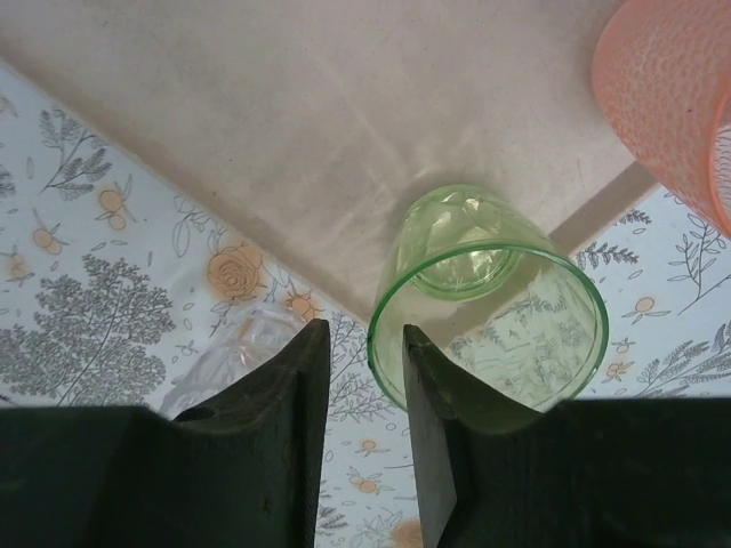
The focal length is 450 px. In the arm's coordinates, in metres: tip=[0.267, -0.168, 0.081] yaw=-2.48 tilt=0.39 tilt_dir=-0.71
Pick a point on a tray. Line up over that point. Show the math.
Tray: at (286, 137)
Going straight down, the gripper lands at: (364, 331)
Error right in the image ≈ -0.038 m
Error up in the image ≈ 0.050 m
Image right, in the arm's axes = (cos(yaw), sin(yaw)) = (cos(-2.48), sin(-2.48)) = (-0.789, -0.614)
Image up, in the arm's axes = (-sin(yaw), cos(yaw)) = (0.614, -0.789)
Move = error right · image right + error up · image up = -0.038 · (-0.789, -0.614) + 0.050 · (0.614, -0.789) = (0.061, -0.016) m
New position = tip + move = (0.267, -0.168) + (0.061, -0.016) = (0.328, -0.184) m
Distance to move = √(0.061² + (-0.016)²) = 0.063 m
Lined up to begin with (within 0.02 m)? 0.063 ≥ 0.02, so no
